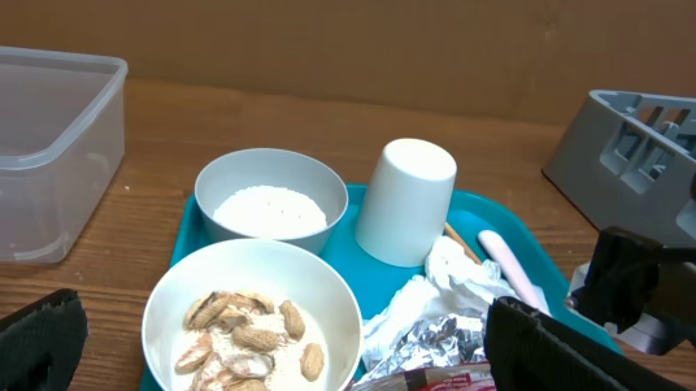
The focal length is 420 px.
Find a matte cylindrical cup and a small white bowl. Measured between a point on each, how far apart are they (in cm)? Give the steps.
Matte cylindrical cup: pixel (399, 229), depth: about 32.4 cm
Small white bowl: pixel (257, 265), depth: about 28.2 cm
Offset across the image: about 10.7 cm
Depth offset = 32.4 - 28.2 = 4.2 cm
Straight-line distance = sqrt(offset across the image^2 + depth offset^2) = sqrt(10.7^2 + 4.2^2) = 11.5 cm
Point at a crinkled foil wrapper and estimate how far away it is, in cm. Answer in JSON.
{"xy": [443, 343], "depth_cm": 24.8}
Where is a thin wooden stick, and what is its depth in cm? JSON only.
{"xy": [455, 235], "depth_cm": 35.5}
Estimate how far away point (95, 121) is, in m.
0.301
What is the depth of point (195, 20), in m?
0.564
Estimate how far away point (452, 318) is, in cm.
26.0
